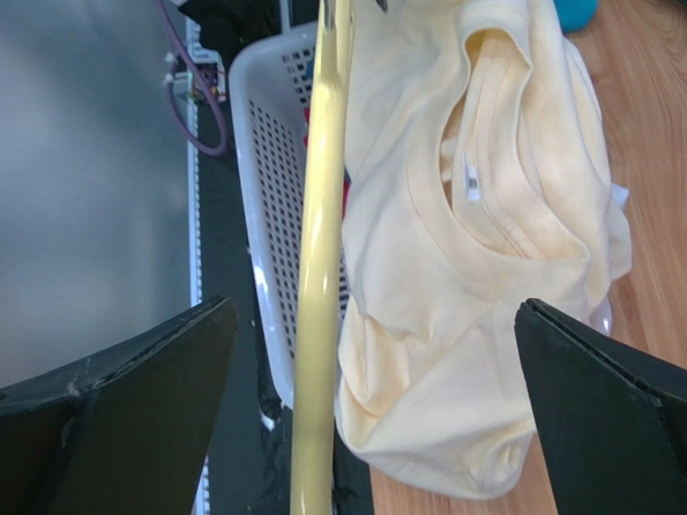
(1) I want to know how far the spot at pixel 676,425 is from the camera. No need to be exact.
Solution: approximately 7 centimeters
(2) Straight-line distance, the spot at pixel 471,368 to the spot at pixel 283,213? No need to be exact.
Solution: approximately 25 centimeters
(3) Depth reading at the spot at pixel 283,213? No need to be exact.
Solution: approximately 47 centimeters
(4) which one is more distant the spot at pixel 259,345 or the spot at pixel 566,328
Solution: the spot at pixel 259,345
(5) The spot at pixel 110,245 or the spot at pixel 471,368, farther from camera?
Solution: the spot at pixel 110,245
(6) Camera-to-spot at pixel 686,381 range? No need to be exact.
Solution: approximately 8 centimeters
